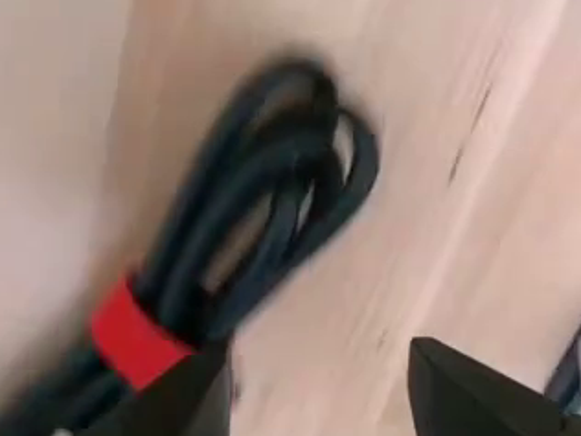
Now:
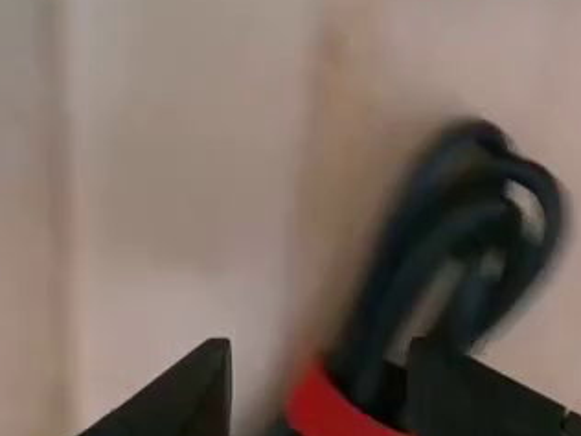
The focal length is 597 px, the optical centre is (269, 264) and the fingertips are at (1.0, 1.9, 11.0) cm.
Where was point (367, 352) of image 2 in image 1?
[173, 276]
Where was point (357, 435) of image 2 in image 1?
[154, 351]
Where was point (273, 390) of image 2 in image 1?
[80, 306]
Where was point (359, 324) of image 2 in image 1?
[166, 250]
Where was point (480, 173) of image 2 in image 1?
[309, 109]
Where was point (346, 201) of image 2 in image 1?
[172, 118]
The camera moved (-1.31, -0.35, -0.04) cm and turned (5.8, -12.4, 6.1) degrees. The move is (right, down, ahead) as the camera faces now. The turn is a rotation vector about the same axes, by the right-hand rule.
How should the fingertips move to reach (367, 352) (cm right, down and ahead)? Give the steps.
In image 1: (173, 276)
Lens distortion: small
With the camera's turn undone = (173, 276) rotated by (-5.8, 12.4, -6.1) degrees = (308, 340)
Disparity in x = 308 − 367 = -59 px
Pixels from centre = 308 − 269 = 39 px
Depth = (focal length × move right − pixels from centre × move ahead) / disparity = (597 × (-1.31) − 39 × (-0.04)) / (-59) = (-782.07 − (-1.56)) / (-59) = -780.51 / (-59) = 13.2 cm
Right of the camera = (x − centre x) × depth / focal length = (367 − 269) × 13.2 / 597 = 2.2 cm
Down from the camera = (y − centre y) × depth / focal length = (352 − 264) × 13.2 / 597 = 1.9 cm
Offset = (right, down, depth) − fingertips = (2.2, 1.9, 13.2) − (1.0, 1.9, 11.0) = (1.2, 0.0, 2.2) cm
If I closed now, would that point be between the fingertips? no
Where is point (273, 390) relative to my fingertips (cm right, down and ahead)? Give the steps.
In image 1: (80, 306)
Lens distortion: small
With the camera's turn undone = (80, 306) rotated by (-5.8, 12.4, -6.1) degrees = (222, 377)
Disparity in x = 222 − 273 = -51 px
Pixels from centre = 222 − 269 = -47 px
Depth = (focal length × move right − pixels from centre × move ahead) / disparity = (597 × (-1.31) − (-47) × (-0.04)) / (-51) = (-782.07 − 1.88) / (-51) = -783.95 / (-51) = 15.4 cm
Right of the camera = (x − centre x) × depth / focal length = (273 − 269) × 15.4 / 597 = 0.1 cm
Down from the camera = (y − centre y) × depth / focal length = (390 − 264) × 15.4 / 597 = 3.3 cm
Offset = (right, down, depth) − fingertips = (0.1, 3.3, 15.4) − (1.0, 1.9, 11.0) = (-0.9, 1.4, 4.4) cm
If I closed now, would that point be between the fingertips? no
